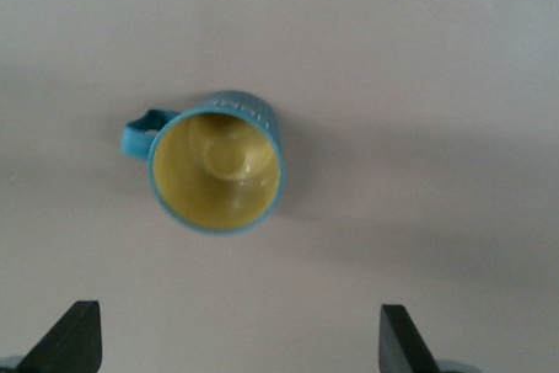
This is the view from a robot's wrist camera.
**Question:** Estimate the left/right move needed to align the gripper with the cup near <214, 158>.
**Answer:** 37 mm left

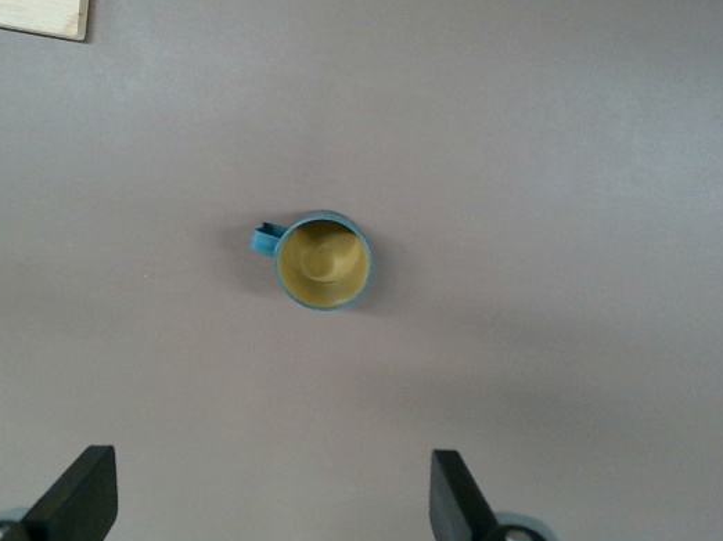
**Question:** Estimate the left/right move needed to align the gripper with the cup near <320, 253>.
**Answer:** 22 mm right

